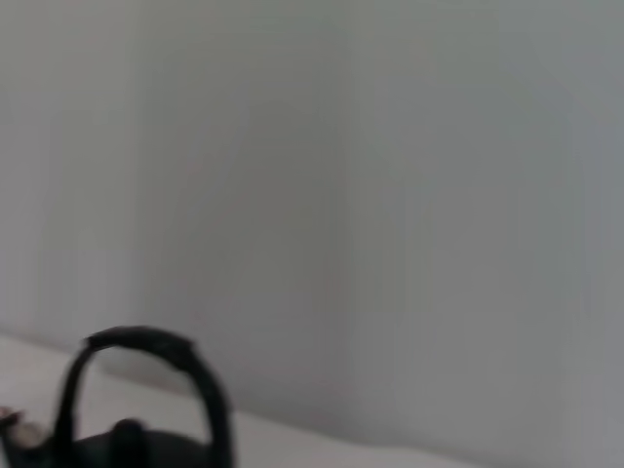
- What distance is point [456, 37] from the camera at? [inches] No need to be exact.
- It's roughly 19 inches from the lens.
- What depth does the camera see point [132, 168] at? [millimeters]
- About 707 millimeters.
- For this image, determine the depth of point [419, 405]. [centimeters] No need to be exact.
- It's about 56 centimeters away.
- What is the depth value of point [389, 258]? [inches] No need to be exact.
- That's 22 inches.
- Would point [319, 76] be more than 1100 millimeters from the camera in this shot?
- no
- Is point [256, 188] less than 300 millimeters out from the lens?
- no
